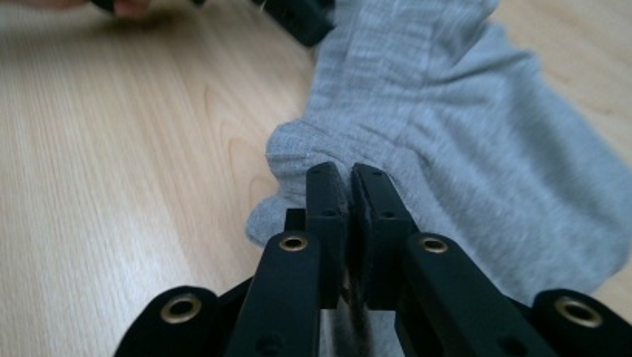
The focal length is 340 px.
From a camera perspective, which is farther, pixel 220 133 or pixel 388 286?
pixel 220 133

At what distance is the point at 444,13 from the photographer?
221 mm

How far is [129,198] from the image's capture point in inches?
6.70

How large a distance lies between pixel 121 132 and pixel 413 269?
0.18 m

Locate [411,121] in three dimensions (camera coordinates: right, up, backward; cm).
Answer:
(5.8, 3.4, -20.2)

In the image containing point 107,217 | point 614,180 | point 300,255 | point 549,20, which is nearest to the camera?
point 300,255

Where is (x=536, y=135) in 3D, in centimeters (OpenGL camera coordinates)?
(13.4, 2.6, -20.3)

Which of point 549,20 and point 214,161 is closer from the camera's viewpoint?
point 214,161

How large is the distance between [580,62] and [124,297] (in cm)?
32.4

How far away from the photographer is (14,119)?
0.631 feet

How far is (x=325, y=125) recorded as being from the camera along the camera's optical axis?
0.662 feet

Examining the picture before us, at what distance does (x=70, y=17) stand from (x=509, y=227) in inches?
12.47

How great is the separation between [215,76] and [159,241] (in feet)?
0.37

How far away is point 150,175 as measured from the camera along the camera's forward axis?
0.18 metres

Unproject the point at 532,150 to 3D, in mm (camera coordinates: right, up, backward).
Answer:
(129, 17, -200)

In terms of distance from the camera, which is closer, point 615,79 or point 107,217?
point 107,217

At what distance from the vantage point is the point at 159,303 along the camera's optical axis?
0.06 meters

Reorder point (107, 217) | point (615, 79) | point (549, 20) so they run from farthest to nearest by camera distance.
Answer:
point (549, 20) → point (615, 79) → point (107, 217)

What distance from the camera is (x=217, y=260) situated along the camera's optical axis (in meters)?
0.16

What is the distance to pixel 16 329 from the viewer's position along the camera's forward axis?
0.14 meters

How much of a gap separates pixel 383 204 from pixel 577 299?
0.04 m

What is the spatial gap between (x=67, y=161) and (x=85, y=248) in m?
0.06

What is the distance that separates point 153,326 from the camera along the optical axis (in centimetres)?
5.5
